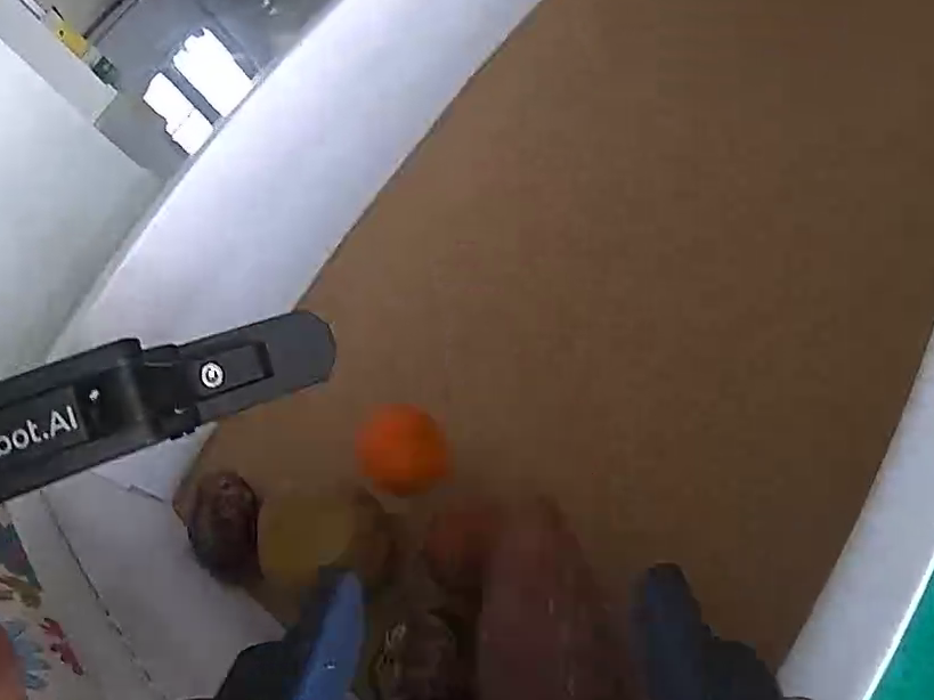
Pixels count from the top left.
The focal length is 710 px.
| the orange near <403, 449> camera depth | 24 centimeters. |
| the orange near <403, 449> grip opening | 3 centimeters. |
